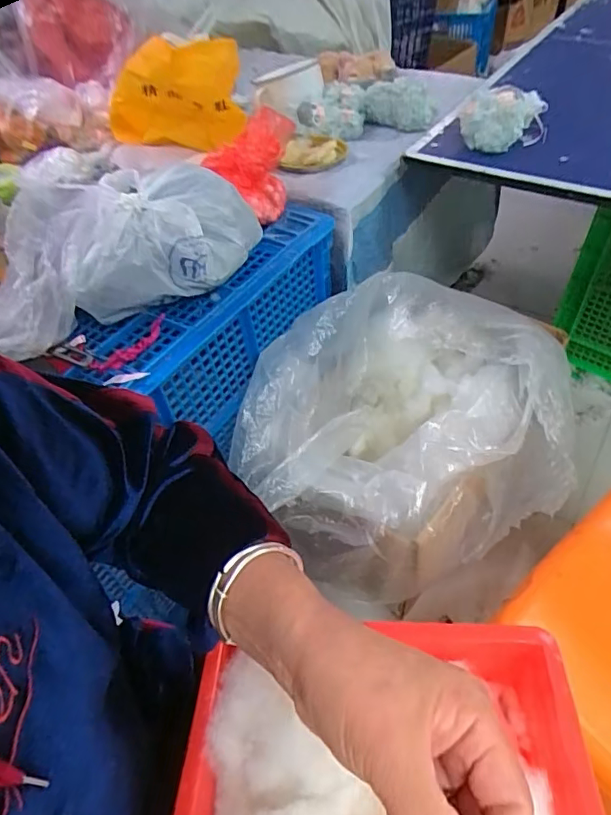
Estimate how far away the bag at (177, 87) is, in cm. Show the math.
Edges: (108, 116), (247, 116)
Actual size: about 21.5 cm
Size in pixels = 247 - 108 = 139 px
Focal length: about 510 px
Depth = focal length * actual size / size in pixels = 510 * 21.5 / 139 = 78.9 cm
